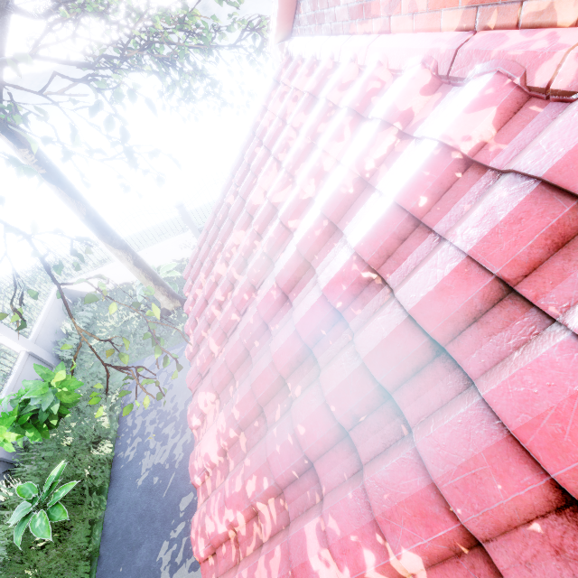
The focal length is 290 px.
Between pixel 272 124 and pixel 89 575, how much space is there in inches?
369

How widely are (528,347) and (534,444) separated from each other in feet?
1.20

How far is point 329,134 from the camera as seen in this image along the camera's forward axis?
109 inches

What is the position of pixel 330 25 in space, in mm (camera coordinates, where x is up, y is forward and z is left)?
(3019, 3314, -482)

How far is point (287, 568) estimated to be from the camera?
6.14 ft

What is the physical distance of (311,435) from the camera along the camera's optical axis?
78.3 inches

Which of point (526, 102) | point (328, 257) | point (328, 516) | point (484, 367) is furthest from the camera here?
point (328, 257)

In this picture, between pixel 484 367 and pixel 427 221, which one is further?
pixel 427 221

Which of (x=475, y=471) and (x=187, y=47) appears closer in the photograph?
(x=475, y=471)

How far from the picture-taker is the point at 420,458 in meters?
1.38

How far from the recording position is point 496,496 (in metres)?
1.11

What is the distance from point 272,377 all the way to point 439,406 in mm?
1479

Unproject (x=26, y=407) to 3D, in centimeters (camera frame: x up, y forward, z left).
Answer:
(-300, 730, 662)

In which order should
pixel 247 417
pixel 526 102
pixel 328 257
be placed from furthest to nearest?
pixel 247 417, pixel 328 257, pixel 526 102

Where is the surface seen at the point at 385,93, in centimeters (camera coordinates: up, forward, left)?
(163, 241, -80)

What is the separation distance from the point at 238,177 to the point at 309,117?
1783mm

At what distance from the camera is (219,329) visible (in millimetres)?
3895

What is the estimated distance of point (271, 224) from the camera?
3531 millimetres

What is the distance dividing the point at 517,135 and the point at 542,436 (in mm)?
1401

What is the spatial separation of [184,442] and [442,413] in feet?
24.8

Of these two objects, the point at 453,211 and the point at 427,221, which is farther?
the point at 427,221

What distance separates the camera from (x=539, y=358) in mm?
1115

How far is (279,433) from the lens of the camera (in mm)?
2287
